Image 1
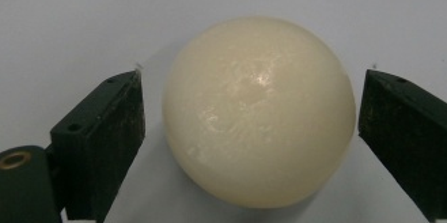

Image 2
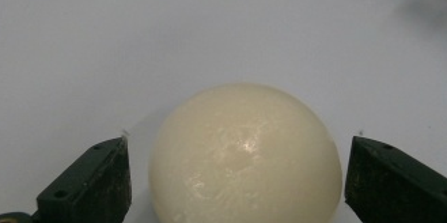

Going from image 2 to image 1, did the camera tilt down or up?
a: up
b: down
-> b
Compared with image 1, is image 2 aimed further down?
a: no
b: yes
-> a
